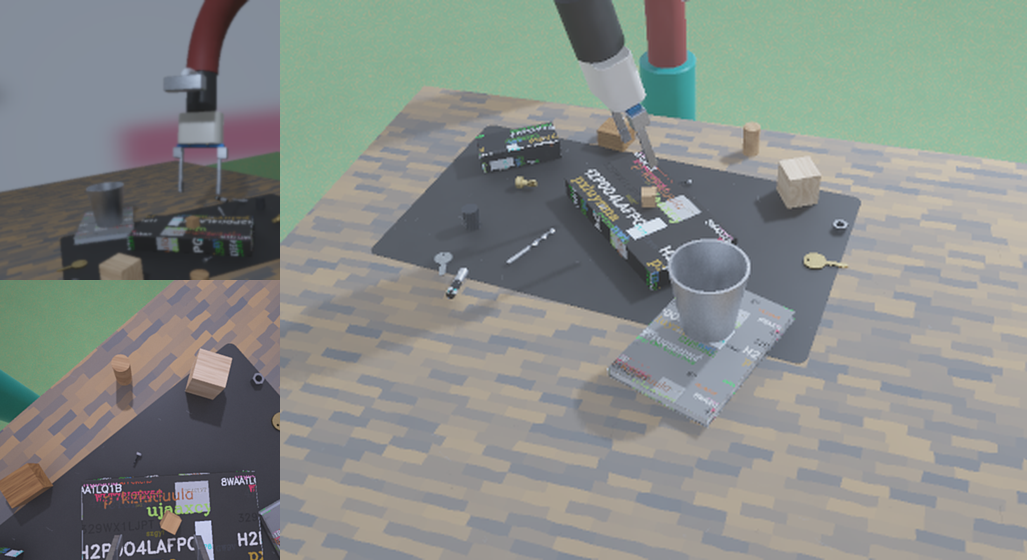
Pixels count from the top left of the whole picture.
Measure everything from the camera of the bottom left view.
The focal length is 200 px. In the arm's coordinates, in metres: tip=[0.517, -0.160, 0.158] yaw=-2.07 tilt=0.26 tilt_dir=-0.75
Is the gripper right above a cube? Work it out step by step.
Cube: at (170, 522)
Where the gripper would land: (154, 520)
Gap right in the picture ≈ 0.017 m
Gap up in the picture ≈ 0.002 m
Picture right, in the arm's axes = (cos(yaw), sin(yaw)) = (cos(-2.07), sin(-2.07)) = (-0.479, -0.878)
Picture up, in the arm's axes = (-sin(yaw), cos(yaw)) = (0.878, -0.479)
Move = gap right × picture right + gap up × picture up = 0.017 × (-0.479, -0.878) + 0.002 × (0.878, -0.479) = (-0.006, -0.016) m
Target = tip + move = (0.517, -0.160) + (-0.006, -0.016) = (0.511, -0.176) m
Length of the move = √((-0.006)² + (-0.016)²) = 0.017 m
Lined up (within 0.02 m)? 0.017 < 0.02, so yes
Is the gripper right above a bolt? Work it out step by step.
Bolt: at (138, 455)
Where the gripper would land: (154, 520)
Gap right in the picture ≈ -0.022 m
Gap up in the picture ≈ 0.080 m
Picture right, in the arm's axes = (cos(yaw), sin(yaw)) = (cos(-2.07), sin(-2.07)) = (-0.479, -0.878)
Picture up, in the arm's axes = (-sin(yaw), cos(yaw)) = (0.878, -0.479)
Move = gap right × picture right + gap up × picture up = -0.022 × (-0.479, -0.878) + 0.080 × (0.878, -0.479) = (0.081, -0.019) m
Target = tip + move = (0.517, -0.160) + (0.081, -0.019) = (0.598, -0.179) m
Length of the move = √(0.081² + (-0.019)²) = 0.083 m
Lined up (within 0.02 m)? 0.083 ≥ 0.02, so no
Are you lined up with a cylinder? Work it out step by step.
Cylinder: at (122, 369)
Where the gripper would land: (154, 520)
Gap right in the picture ≈ -0.041 m
Gap up in the picture ≈ 0.184 m
Picture right, in the arm's axes = (cos(yaw), sin(yaw)) = (cos(-2.07), sin(-2.07)) = (-0.479, -0.878)
Picture up, in the arm's axes = (-sin(yaw), cos(yaw)) = (0.878, -0.479)
Move = gap right × picture right + gap up × picture up = -0.041 × (-0.479, -0.878) + 0.184 × (0.878, -0.479) = (0.181, -0.052) m
Target = tip + move = (0.517, -0.160) + (0.181, -0.052) = (0.698, -0.212) m
Length of the move = √(0.181² + (-0.052)²) = 0.188 m
Lined up (within 0.02 m)? 0.188 ≥ 0.02, so no
